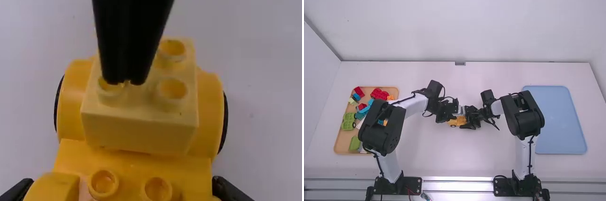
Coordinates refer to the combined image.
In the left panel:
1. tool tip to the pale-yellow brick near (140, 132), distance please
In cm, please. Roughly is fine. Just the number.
3
